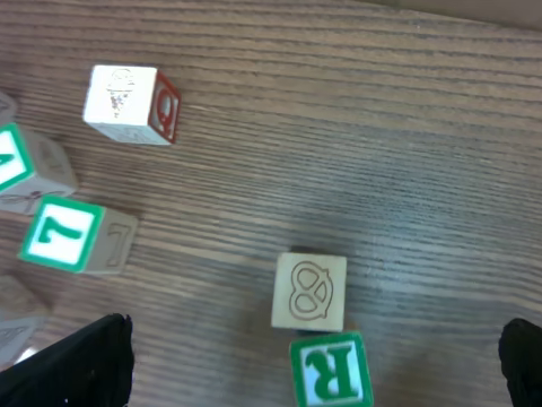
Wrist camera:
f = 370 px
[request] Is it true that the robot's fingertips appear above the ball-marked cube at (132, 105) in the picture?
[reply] No.
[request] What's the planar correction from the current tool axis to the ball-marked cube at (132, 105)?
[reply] Shift it 3.5 inches to the left and 1.7 inches up.
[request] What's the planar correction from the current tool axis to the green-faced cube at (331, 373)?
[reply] Shift it 0.1 inches to the right and 1.9 inches down.
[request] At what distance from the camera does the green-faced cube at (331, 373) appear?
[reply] Close to 5.6 inches.
